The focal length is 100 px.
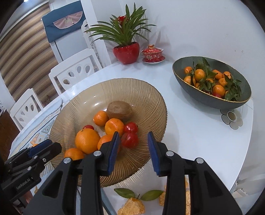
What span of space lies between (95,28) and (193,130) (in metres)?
0.616

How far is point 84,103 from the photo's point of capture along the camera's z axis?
0.917 ft

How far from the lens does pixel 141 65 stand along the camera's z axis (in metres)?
0.499

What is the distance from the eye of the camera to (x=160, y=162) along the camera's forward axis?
6.8cm

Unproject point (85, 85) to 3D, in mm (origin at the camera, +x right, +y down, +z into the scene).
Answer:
(-251, -124, 489)

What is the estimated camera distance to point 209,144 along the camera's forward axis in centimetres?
16.1

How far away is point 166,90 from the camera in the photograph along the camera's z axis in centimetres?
31.4

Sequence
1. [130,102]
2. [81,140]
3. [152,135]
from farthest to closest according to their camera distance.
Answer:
1. [130,102]
2. [81,140]
3. [152,135]

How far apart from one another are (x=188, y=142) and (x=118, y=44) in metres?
0.683

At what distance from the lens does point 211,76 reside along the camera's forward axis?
0.232 meters

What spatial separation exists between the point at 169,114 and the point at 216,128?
128 mm

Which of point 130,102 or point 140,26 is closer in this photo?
point 130,102

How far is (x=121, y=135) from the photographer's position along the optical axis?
0.205m

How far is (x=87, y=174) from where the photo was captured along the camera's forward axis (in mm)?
51

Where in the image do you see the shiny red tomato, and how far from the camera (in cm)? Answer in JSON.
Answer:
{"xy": [129, 139], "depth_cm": 18.3}

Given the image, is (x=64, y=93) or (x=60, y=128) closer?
(x=60, y=128)

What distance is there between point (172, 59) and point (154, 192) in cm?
54.7

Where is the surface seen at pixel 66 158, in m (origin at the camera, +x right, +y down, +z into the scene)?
(-0.054, 0.040, 0.063)
